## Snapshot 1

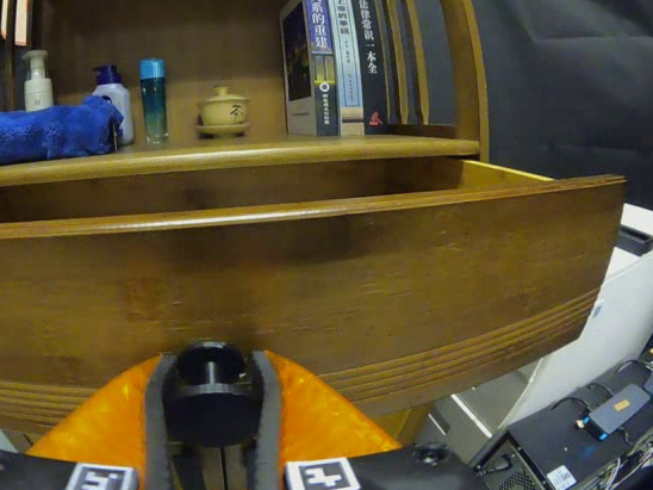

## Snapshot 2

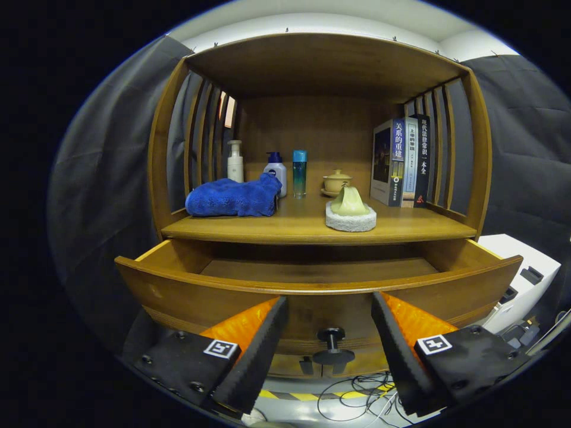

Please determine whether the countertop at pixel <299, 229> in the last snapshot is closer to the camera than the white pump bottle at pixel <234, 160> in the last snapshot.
Yes
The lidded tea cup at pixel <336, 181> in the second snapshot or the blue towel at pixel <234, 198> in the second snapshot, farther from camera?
Looks like the lidded tea cup.
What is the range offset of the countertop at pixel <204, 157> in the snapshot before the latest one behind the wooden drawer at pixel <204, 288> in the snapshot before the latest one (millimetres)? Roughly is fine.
Around 143 mm deeper.
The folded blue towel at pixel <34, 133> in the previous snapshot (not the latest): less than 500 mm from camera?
Yes
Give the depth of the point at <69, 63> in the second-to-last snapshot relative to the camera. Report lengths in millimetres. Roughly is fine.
It's 477 mm away.
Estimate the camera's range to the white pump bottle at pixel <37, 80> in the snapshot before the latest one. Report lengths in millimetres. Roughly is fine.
408 mm or so.
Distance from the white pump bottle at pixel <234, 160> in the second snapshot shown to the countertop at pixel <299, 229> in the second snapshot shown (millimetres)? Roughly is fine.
roughly 348 mm
